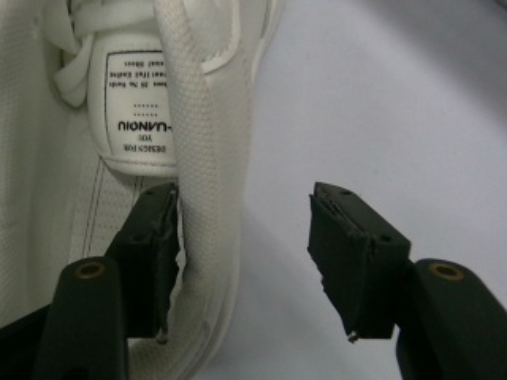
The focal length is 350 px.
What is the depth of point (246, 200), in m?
0.171
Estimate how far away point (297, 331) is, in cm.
15.6
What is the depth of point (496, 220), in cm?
15.3
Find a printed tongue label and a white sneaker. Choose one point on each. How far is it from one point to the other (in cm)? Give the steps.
Printed tongue label: at (137, 98), depth ~ 12.5 cm
White sneaker: at (81, 141), depth ~ 15.5 cm
Gap across the image ~ 3.4 cm
Depth gap = 15.5 - 12.5 = 3.0 cm
Total distance = sqrt(gap across the image**2 + depth gap**2) = sqrt(3.4**2 + 3.0**2) = 4.5 cm
